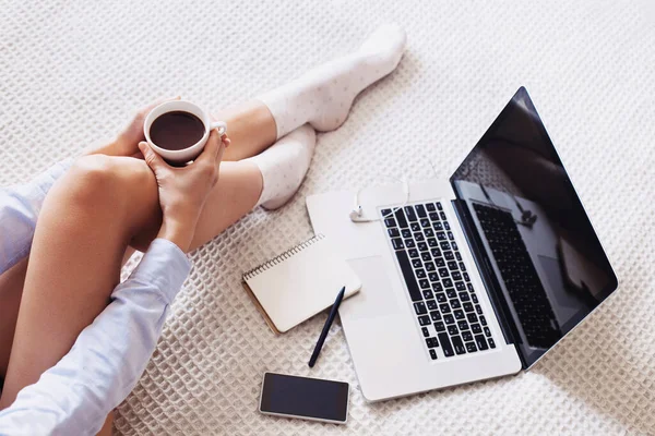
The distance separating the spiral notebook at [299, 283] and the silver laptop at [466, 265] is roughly 0.9 ft.
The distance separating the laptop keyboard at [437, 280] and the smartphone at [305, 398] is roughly 0.9 ft.
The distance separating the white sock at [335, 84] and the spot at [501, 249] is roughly 1.4 ft.
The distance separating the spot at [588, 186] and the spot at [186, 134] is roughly 2.4 ft.
